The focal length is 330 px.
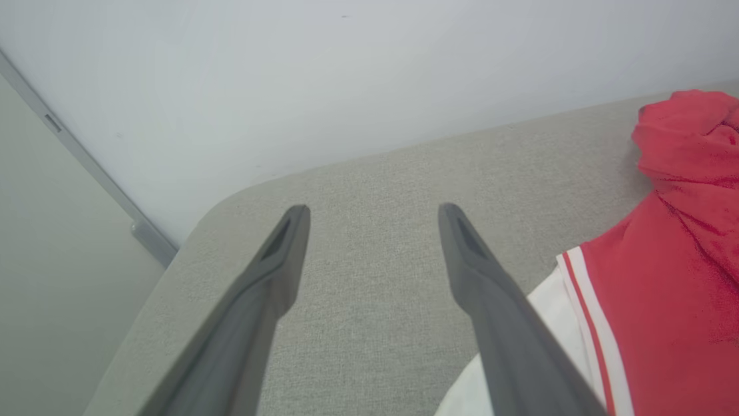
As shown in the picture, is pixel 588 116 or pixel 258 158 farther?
pixel 258 158

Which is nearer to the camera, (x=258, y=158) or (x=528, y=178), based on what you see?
(x=528, y=178)

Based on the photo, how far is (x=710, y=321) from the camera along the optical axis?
0.18 metres

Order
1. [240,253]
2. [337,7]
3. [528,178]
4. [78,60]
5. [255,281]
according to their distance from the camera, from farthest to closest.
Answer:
1. [78,60]
2. [337,7]
3. [240,253]
4. [528,178]
5. [255,281]

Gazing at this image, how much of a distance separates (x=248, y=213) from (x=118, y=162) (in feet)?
1.55

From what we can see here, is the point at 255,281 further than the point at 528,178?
No

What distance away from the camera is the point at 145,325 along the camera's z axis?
1.200 feet

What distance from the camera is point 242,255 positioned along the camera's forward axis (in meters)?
0.39

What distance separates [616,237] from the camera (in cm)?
24.3

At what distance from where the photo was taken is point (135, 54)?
57.1cm

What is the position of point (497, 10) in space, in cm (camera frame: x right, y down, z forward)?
(20.7, -32.1, 50.0)

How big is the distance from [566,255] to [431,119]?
0.44 m

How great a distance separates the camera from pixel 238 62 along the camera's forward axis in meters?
0.57

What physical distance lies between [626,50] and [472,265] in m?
0.68

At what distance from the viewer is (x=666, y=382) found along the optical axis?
0.17m

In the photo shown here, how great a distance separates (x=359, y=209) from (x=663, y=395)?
0.29 metres

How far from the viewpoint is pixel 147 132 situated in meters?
0.67

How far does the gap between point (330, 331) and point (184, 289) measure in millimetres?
209

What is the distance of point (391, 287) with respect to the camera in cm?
28.4

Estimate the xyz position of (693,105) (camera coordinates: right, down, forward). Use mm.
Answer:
(302, -95, 274)

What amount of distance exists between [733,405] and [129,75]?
33.22 inches

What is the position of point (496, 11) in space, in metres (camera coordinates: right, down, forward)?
(0.207, -0.320, 0.501)

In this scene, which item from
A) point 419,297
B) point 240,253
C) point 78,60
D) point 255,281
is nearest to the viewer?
point 255,281
